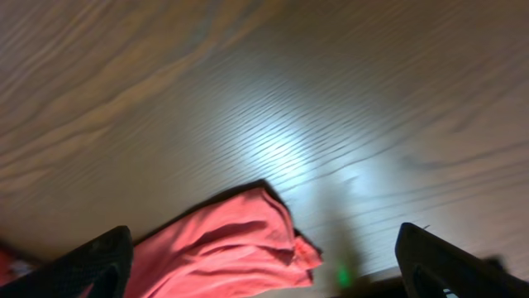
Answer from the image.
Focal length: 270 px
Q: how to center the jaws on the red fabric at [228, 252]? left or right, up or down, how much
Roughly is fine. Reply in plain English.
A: Needs 4 centimetres left and 19 centimetres down to point at the red fabric at [228, 252].
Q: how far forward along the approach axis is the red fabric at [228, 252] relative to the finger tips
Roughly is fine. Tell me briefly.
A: I'd say 18 centimetres.
